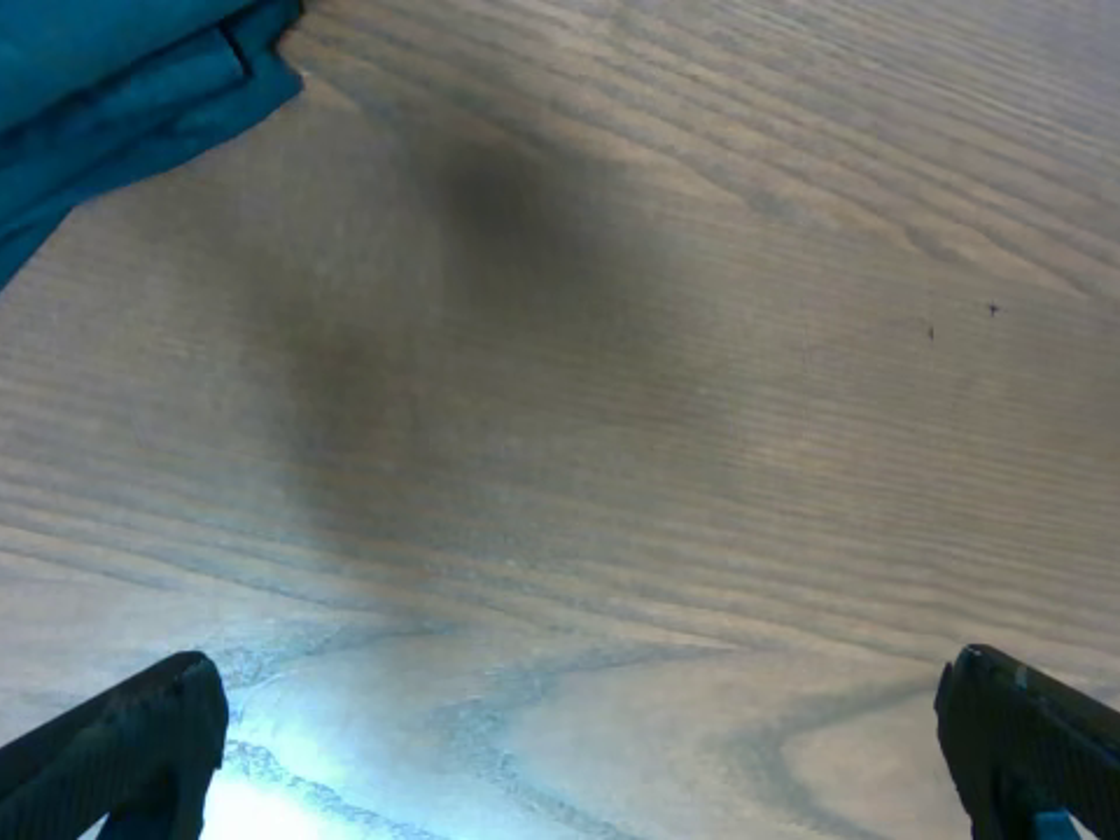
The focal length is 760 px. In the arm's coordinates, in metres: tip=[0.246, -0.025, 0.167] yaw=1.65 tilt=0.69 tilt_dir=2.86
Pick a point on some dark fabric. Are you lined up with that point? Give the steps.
Dark fabric: pixel (15, 103)
Spot straight below the gripper: (434, 605)
Gap right in the picture ~ -0.126 m
Gap up in the picture ~ 0.136 m
Picture right, in the arm's axes = (cos(yaw), sin(yaw)) = (cos(1.65), sin(1.65)) = (-0.079, 0.997)
Picture up, in the arm's axes = (-sin(yaw), cos(yaw)) = (-0.997, -0.079)
Move = gap right * picture right + gap up * picture up = -0.126 * (-0.079, 0.997) + 0.136 * (-0.997, -0.079) = (-0.126, -0.136) m
New position = tip + move = (0.246, -0.025) + (-0.126, -0.136) = (0.120, -0.161) m
Distance to move = sqrt((-0.126)**2 + (-0.136)**2) = 0.185 m
Lined up (within 0.02 m)? 0.185 >= 0.02, so no
